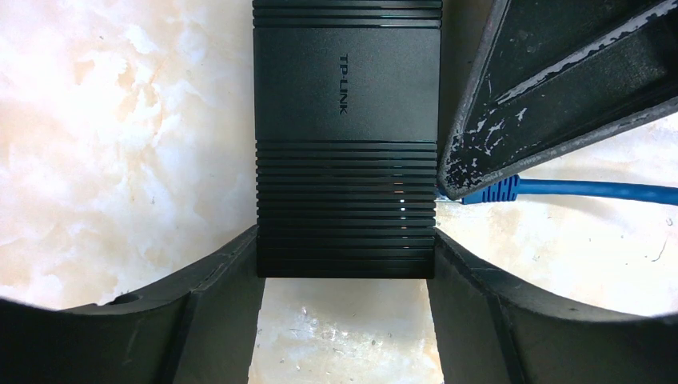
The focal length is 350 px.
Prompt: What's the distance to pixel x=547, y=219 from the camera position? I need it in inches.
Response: 6.1 in

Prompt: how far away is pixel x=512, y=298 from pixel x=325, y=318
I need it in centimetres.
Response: 10.0 cm

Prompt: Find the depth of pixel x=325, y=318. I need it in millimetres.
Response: 159 mm

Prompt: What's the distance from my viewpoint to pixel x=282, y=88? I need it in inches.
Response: 4.7 in

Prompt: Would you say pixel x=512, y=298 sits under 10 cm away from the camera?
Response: yes

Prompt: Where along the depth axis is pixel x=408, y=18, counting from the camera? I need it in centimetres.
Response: 11.5 cm

